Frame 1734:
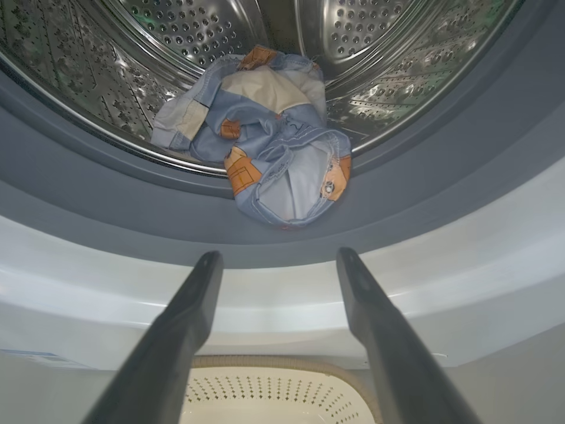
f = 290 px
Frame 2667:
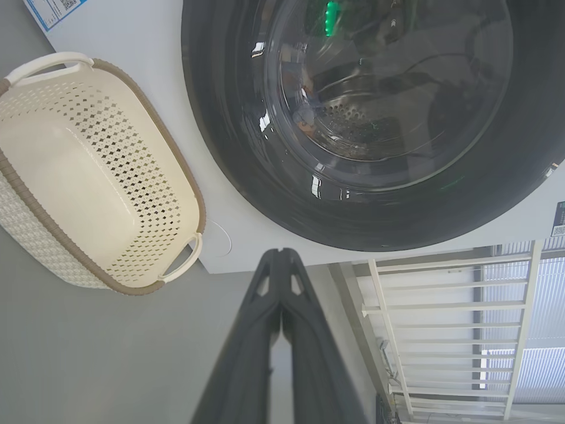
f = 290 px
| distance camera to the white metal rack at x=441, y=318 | 67.3 inches |
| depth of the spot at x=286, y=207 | 17.1 inches |
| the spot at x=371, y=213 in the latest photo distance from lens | 16.4 inches |
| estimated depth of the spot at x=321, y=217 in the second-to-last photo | 7.1 inches |
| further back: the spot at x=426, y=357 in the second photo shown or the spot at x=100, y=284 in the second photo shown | the spot at x=426, y=357 in the second photo shown |
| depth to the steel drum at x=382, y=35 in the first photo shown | 15.3 inches |
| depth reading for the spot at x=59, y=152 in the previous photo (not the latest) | 6.8 inches |
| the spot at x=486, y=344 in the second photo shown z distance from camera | 67.4 inches |
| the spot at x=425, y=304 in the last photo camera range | 66.7 inches |
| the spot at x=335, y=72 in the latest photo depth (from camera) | 14.8 inches |
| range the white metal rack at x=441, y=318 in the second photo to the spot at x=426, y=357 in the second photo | 16.4 inches |
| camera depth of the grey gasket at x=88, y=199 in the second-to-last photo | 6.6 inches |
